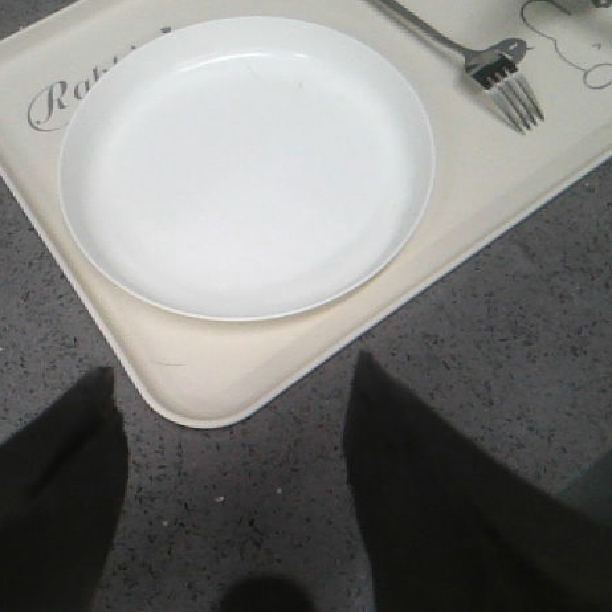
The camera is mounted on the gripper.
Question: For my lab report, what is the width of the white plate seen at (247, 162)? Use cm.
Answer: 18.4 centimetres

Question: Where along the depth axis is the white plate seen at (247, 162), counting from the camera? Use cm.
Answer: 33.9 centimetres

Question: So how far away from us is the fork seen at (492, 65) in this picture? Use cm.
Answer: 34.1 centimetres

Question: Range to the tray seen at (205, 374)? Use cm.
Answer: 28.7 centimetres

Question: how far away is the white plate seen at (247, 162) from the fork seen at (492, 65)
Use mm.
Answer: 137 millimetres

